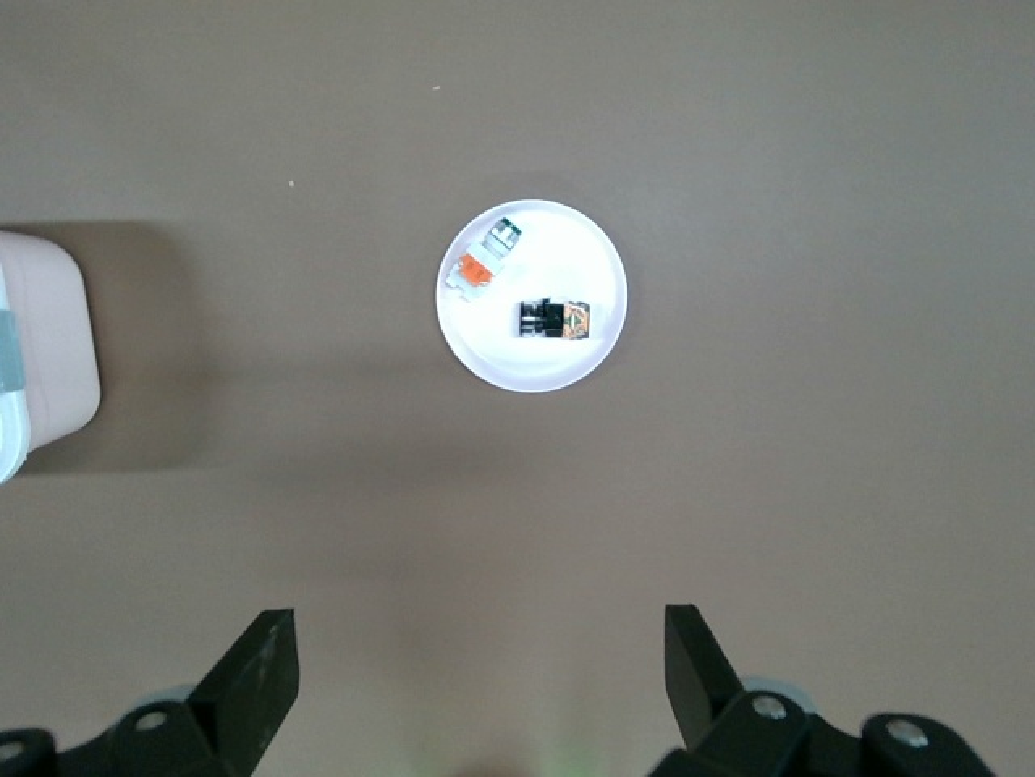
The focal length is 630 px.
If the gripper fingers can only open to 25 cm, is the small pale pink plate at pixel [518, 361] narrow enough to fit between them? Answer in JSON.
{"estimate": true}
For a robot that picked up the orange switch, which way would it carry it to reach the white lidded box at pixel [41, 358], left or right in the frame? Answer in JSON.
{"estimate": "left"}
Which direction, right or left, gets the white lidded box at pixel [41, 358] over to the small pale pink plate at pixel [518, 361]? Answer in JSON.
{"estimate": "right"}
